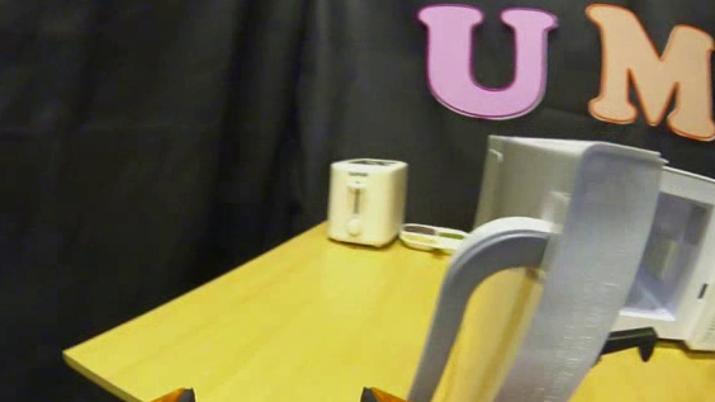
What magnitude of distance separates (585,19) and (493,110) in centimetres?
34.6

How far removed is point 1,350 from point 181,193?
1.409 ft

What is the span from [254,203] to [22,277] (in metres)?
0.534

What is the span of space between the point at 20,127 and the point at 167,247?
347 millimetres

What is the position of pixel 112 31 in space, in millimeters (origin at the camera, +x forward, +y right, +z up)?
(482, -355, 304)

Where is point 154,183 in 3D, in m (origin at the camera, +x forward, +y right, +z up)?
(0.601, -0.330, 0.036)

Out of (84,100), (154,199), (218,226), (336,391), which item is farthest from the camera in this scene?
(218,226)

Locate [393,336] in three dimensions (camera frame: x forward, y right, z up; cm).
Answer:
(41.7, 4.4, -16.5)

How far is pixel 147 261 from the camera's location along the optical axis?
0.602m

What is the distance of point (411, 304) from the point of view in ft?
1.678

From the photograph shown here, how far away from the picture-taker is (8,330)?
373 mm

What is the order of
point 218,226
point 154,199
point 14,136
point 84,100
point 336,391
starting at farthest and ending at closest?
point 218,226
point 154,199
point 84,100
point 14,136
point 336,391

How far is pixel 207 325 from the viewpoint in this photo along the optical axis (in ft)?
1.308

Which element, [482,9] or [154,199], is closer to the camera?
[154,199]

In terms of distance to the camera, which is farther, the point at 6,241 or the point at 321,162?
the point at 321,162

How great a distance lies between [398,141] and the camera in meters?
0.938

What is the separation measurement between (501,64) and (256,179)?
62.2 cm

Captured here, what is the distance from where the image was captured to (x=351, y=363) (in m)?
0.356

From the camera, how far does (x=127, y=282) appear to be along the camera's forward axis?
56.6 centimetres

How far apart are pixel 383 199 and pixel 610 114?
0.547 metres

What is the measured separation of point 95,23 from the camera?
45.4 cm

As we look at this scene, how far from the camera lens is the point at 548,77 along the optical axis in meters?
0.776
